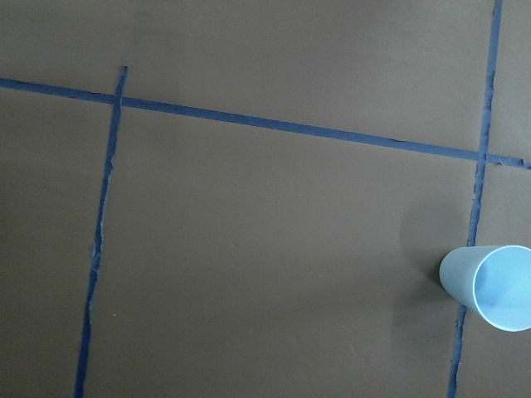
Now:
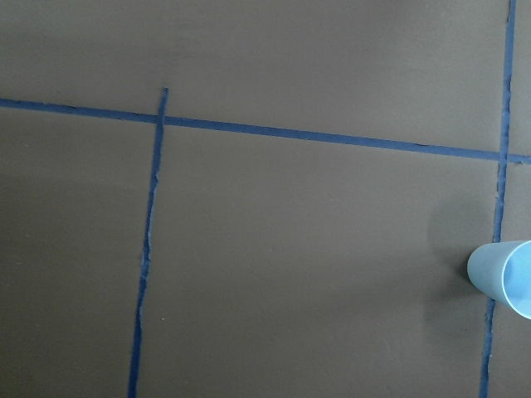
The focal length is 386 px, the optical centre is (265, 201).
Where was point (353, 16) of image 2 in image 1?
out of view
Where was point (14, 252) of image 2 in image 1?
out of view
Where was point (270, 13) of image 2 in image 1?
out of view
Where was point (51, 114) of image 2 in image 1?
out of view
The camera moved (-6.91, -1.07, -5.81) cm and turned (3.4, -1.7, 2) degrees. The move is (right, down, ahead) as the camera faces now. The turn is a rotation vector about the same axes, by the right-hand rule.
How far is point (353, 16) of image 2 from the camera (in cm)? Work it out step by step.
Same point in image 1: out of view, so can't triangulate
Depth by eye ≈ 48.8 cm
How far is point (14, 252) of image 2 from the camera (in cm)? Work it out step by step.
Same point in image 1: out of view, so can't triangulate
Depth by eye ≈ 46.1 cm
